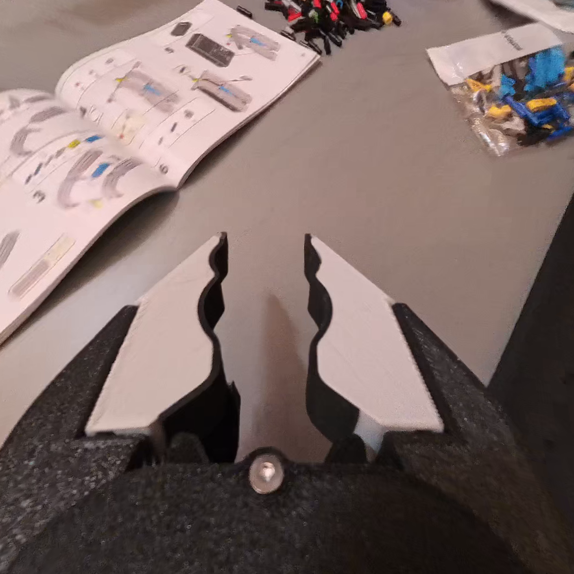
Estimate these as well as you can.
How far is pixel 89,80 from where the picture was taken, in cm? approximately 22.1cm
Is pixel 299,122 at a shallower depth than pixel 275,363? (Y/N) N
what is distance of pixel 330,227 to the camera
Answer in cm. approximately 22.5cm
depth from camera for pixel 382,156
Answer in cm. approximately 25.2cm
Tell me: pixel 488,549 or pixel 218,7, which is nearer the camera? pixel 488,549
